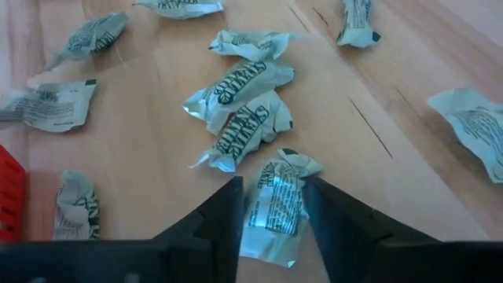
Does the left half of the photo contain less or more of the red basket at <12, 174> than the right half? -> more
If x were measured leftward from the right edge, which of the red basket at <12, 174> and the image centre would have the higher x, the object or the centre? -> the object
